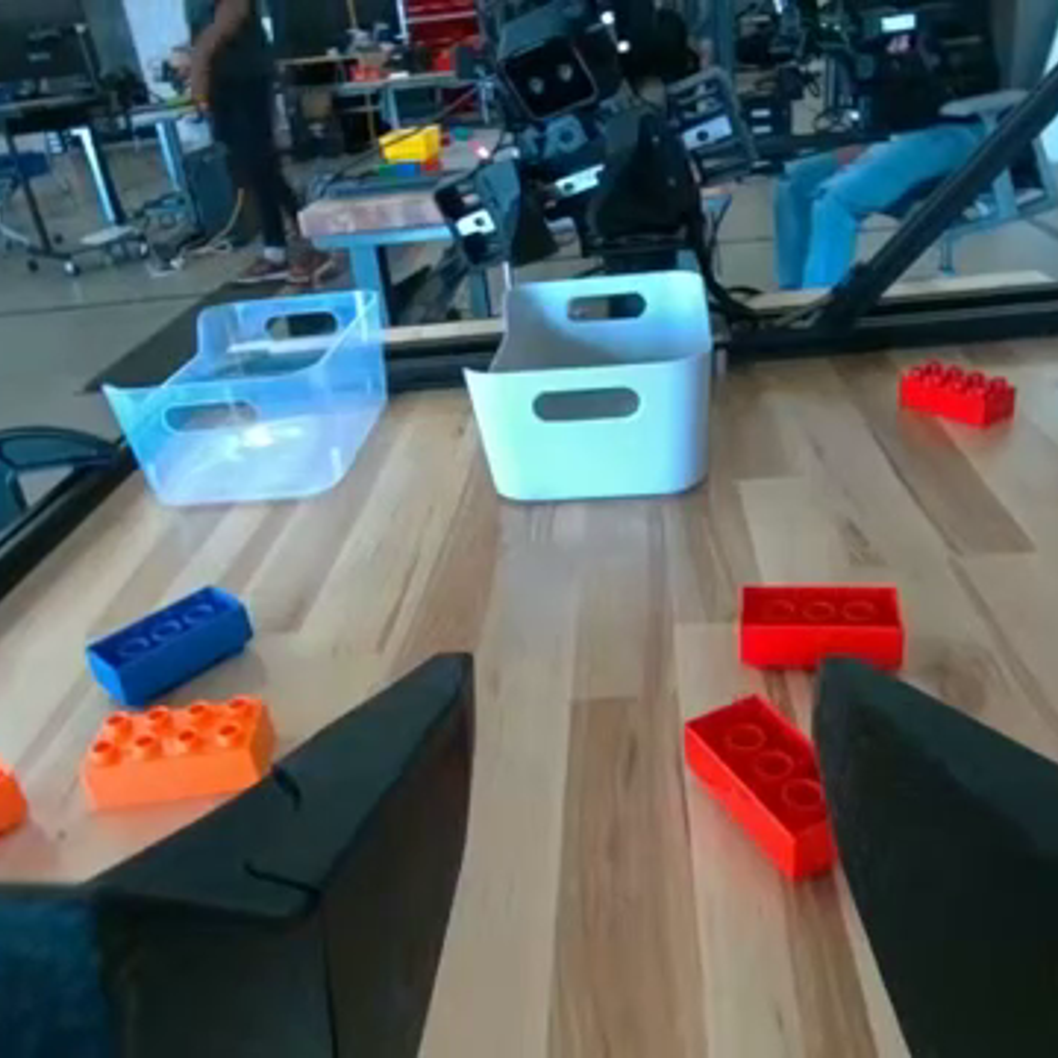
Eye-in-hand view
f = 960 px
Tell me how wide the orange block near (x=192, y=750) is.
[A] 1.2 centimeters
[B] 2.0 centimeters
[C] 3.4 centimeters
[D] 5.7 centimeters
[C]
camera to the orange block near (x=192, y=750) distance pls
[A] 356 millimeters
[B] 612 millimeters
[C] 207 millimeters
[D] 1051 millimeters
[A]
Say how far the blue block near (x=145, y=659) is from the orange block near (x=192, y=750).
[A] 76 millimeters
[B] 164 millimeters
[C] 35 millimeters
[A]
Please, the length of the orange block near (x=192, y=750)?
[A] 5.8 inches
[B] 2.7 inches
[B]
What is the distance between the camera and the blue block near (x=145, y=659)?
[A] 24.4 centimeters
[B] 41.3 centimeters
[B]
